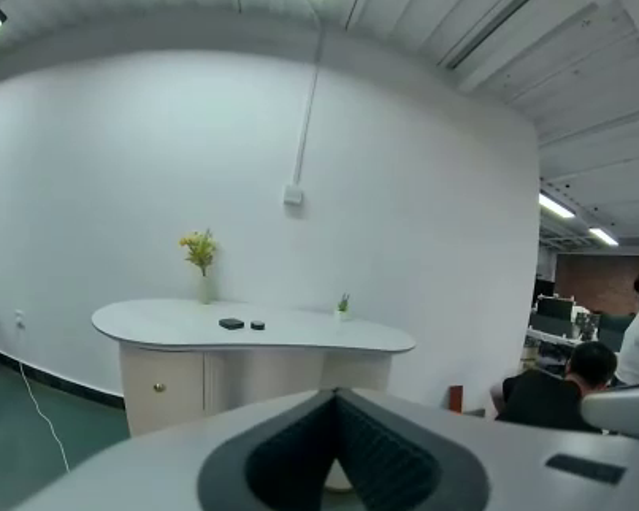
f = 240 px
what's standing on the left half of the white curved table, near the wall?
It's a vase with yellow flowers in it.

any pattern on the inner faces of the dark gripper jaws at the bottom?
ridged, textured pattern

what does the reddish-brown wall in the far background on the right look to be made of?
looks like brick

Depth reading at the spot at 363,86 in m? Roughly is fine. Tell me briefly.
Measured from the camera, the spot at 363,86 is 1.3 meters away.

